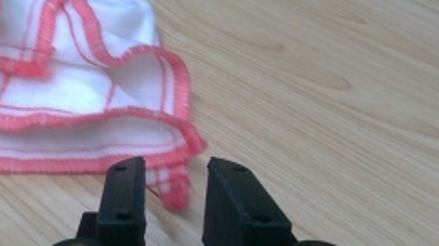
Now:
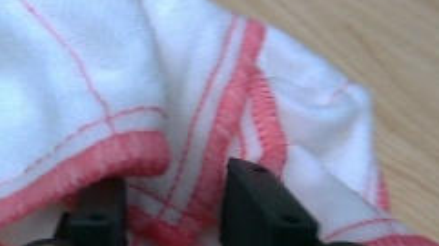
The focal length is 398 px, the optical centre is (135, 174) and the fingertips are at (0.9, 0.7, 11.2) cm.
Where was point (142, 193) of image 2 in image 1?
[6, 46]
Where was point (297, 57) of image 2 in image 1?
out of view
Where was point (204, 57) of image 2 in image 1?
out of view
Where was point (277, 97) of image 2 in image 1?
[93, 4]
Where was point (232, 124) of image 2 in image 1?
[59, 6]
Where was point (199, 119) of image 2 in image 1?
[36, 5]
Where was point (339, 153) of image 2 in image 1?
[136, 35]
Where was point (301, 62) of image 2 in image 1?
out of view
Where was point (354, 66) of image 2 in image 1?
out of view
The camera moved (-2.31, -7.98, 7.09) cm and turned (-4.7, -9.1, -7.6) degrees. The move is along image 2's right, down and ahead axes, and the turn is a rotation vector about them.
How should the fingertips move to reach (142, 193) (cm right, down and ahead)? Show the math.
Same point in image 1: (6, 46)
Lens distortion: small
Without the rotation = (6, 46) rotated by (4.7, 9.1, 7.6) degrees = (90, 2)
Disparity in y = 2 - 193 = -191 px
Pixels from centre = 2 - 174 = -172 px
Depth = (focal length * move down - pixels from centre * move ahead) / disparity = (398 * (-7.98) - (-172) * 7.09) / (-191) = (-3176.04 - (-1219.48)) / (-191) = -1956.56 / (-191) = 10.2 cm
Right of the camera = (x - centre x) * depth / focal length = (142 - 135) * 10.2 / 398 = 0.2 cm
Down from the camera = (y - centre y) * depth / focal length = (193 - 174) * 10.2 / 398 = 0.5 cm
Offset = (right, down, depth) - fingertips = (0.2, 0.5, 10.2) - (0.9, 0.7, 11.2) = (-0.7, -0.2, -1.0) cm
Would closing now pinch that exact spot? yes
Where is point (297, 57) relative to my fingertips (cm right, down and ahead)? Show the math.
Same point in image 1: out of view, so can't triangulate
Estimated depth: about 13.8 cm
Right of the camera = (x - centre x) * depth / focal length = (297 - 135) * 13.8 / 398 = 5.6 cm
Down from the camera = (y - centre y) * depth / focal length = (57 - 174) * 13.8 / 398 = -4.1 cm
Offset = (right, down, depth) - fingertips = (5.6, -4.1, 13.8) - (0.9, 0.7, 11.2) = (4.7, -4.8, 2.6) cm
Would closing now pinch that exact spot? no
